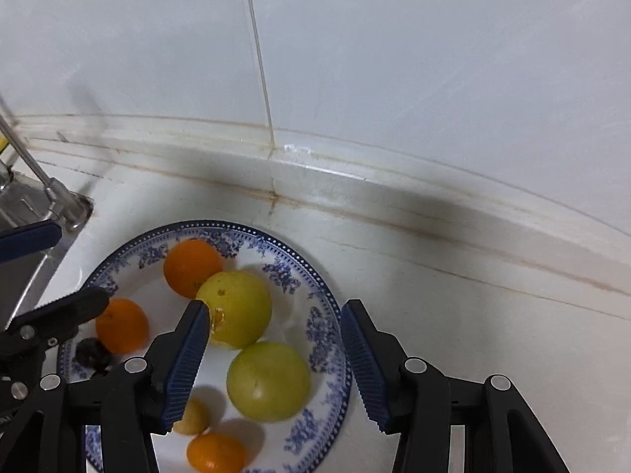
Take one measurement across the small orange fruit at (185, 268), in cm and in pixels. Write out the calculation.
Physical span: about 3.9 cm
Opposite edges: (169, 285), (211, 245)
Apparent span = sqrt((211 - 169)^2 + (285 - 245)^2) = 58 px
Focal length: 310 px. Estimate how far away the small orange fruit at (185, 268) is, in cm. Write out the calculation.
Depth = focal length * physical span / apparent span = 310 * 3.9 / 58 = 20.8 cm
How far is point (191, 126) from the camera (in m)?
0.24
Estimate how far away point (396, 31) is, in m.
0.12
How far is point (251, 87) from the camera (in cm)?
19.1
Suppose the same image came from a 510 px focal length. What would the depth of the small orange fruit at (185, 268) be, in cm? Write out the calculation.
Depth = focal length * physical span / apparent span = 510 * 3.9 / 58 = 34.3 cm
